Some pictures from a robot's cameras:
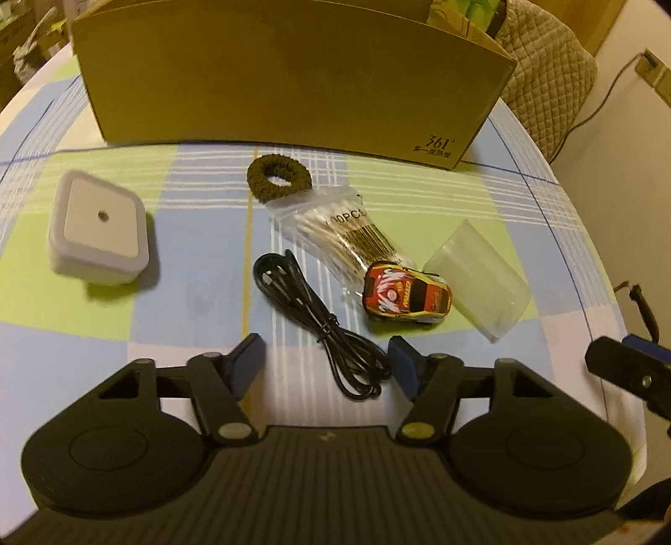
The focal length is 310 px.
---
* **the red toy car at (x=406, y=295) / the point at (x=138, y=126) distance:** 25 cm
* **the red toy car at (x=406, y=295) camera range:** 16 cm
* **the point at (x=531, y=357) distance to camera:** 19 cm
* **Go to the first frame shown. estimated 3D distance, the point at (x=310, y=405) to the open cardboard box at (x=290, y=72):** 21 cm
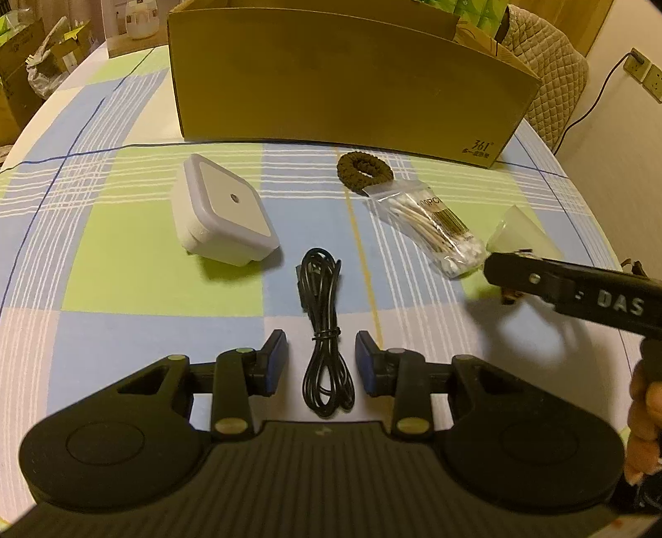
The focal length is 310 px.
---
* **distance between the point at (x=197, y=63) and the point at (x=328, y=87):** 11 cm
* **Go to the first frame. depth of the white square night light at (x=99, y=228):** 14 cm
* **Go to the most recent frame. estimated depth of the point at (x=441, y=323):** 20 cm
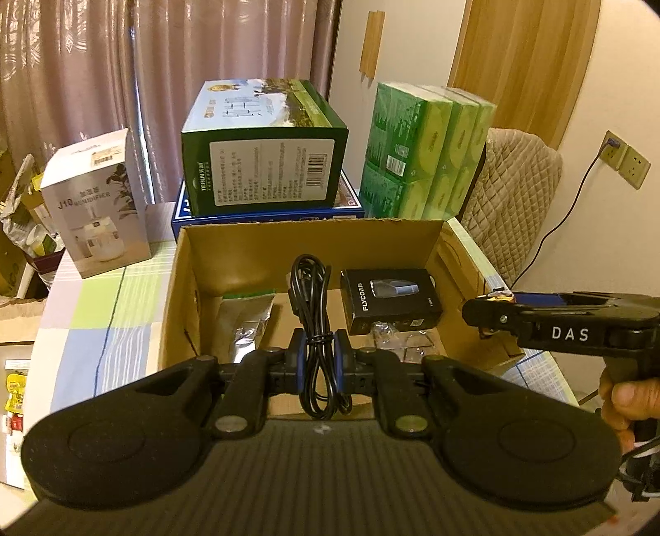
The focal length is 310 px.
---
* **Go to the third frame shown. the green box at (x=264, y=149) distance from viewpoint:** 35 cm
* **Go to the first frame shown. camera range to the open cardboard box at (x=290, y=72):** 19 cm
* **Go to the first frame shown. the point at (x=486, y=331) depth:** 20 cm
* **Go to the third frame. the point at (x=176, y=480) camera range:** 4 cm
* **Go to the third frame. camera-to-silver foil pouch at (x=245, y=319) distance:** 35 cm
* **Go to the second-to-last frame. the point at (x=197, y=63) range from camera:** 19 cm
